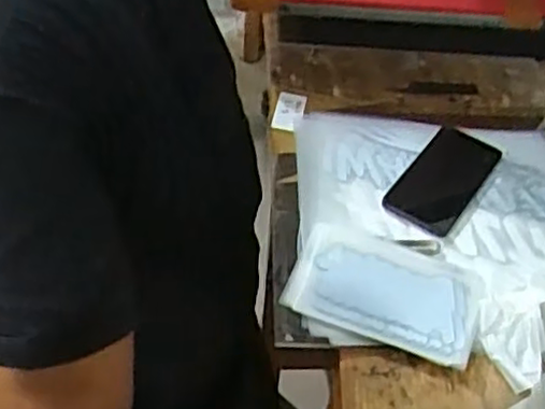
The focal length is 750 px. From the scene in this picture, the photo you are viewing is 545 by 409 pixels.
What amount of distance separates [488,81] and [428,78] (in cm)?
7.3

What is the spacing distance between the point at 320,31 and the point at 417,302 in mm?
396

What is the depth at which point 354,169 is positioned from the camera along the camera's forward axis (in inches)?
31.92

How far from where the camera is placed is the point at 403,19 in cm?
89.2

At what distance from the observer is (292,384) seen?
4.577 feet

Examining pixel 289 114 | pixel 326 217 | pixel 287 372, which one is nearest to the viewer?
pixel 326 217

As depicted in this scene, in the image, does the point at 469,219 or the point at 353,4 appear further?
the point at 353,4

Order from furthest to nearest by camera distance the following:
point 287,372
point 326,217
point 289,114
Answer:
point 287,372
point 289,114
point 326,217

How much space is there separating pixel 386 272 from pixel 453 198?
124mm

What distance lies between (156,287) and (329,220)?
0.758ft

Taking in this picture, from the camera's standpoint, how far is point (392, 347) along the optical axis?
0.657 metres

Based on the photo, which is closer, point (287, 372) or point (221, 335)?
point (221, 335)

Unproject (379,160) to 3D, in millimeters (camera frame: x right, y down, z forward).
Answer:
(117, -47, 816)

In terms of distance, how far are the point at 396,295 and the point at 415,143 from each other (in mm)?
212

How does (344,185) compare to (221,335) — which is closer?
(344,185)

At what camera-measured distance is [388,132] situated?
855 mm

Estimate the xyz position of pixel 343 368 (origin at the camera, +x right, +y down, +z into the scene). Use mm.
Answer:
(60, 139, 637)

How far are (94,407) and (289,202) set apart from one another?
31.5cm

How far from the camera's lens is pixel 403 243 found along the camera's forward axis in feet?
2.392

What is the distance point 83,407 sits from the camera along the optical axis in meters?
0.552

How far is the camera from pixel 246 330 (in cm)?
91.9

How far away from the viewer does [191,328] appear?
0.897 meters

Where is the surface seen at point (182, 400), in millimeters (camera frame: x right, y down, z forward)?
(-112, 244, 939)
